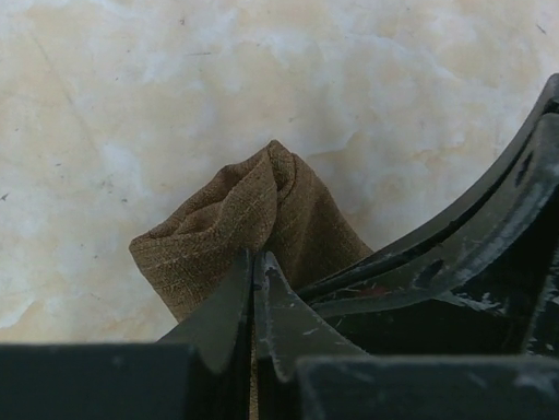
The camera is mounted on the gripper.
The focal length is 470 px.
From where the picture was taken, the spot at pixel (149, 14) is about 195 mm away.
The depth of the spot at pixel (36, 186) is 176 mm.
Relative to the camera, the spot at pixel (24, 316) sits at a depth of 169 mm.
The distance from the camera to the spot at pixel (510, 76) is 236 mm.
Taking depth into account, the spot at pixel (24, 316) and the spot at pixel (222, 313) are 114 mm apart.
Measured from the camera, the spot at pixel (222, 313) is 94 mm away.
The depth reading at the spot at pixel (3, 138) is 175 mm.
